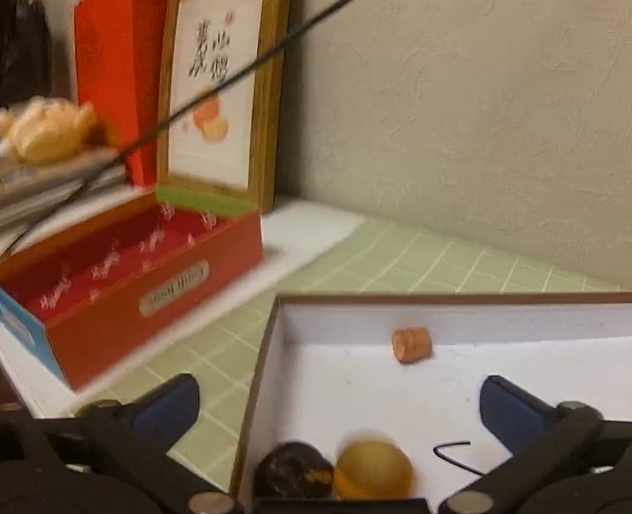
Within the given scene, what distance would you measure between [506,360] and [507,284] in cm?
11.5

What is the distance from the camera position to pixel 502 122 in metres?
0.43

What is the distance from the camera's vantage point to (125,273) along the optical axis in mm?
447

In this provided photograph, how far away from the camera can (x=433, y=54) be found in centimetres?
44.5

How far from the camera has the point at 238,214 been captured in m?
0.45

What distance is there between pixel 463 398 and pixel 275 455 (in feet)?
0.44

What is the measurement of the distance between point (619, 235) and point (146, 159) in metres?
0.70

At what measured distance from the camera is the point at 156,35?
628mm

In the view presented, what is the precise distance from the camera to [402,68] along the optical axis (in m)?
0.47

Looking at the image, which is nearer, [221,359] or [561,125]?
[221,359]

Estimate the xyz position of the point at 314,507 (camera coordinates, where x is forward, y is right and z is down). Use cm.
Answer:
(6.0, -0.1, 3.9)

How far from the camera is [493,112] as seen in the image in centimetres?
43.1

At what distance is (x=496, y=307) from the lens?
30.3cm

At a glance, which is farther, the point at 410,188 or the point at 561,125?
the point at 410,188

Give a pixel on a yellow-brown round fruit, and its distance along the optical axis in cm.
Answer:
(374, 470), 18.8 cm

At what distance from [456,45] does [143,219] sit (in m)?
0.41

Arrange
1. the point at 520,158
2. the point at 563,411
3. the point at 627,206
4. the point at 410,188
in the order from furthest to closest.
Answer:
the point at 410,188
the point at 520,158
the point at 627,206
the point at 563,411

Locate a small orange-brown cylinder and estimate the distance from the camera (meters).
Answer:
(412, 345), 0.299 meters

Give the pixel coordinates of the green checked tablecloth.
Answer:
(412, 252)

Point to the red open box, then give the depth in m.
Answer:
(159,305), 0.340 m

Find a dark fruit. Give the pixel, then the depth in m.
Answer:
[294,470], 0.199 m

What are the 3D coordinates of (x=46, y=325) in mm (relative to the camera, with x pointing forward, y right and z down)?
(254, -183, 44)

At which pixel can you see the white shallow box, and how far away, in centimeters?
[471,300], 30.5 centimeters
